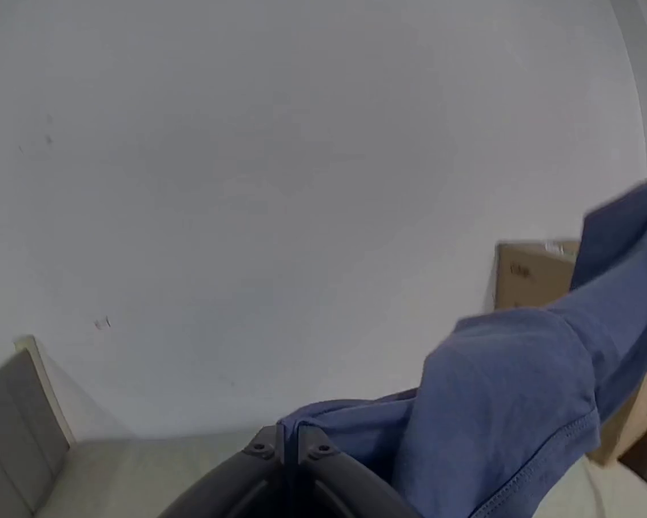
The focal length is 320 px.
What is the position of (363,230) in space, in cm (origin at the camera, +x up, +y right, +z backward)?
(7.9, 11.0, -88.2)

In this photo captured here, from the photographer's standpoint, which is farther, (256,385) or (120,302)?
(256,385)

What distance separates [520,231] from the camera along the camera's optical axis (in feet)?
3.356

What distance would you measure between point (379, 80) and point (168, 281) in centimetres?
79.5

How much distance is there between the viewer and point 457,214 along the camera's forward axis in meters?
0.946

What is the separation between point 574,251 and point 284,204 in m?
1.022

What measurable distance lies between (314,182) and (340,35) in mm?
443

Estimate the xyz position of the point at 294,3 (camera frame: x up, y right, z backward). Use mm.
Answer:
(731, -63, -743)

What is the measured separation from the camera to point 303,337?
34.82 inches

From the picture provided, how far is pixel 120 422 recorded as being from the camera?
78.1 centimetres

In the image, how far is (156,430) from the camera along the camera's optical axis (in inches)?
32.00

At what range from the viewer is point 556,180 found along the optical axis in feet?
3.410

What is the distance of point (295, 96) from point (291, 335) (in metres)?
0.646

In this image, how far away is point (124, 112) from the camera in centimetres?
68.4

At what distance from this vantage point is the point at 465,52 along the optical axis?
880 millimetres

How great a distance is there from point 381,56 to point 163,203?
0.727 meters

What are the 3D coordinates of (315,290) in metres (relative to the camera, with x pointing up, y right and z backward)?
(-0.085, -0.020, -0.874)

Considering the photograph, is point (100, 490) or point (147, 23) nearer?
point (100, 490)

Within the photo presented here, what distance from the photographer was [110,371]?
75.9cm

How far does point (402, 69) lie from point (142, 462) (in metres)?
1.347
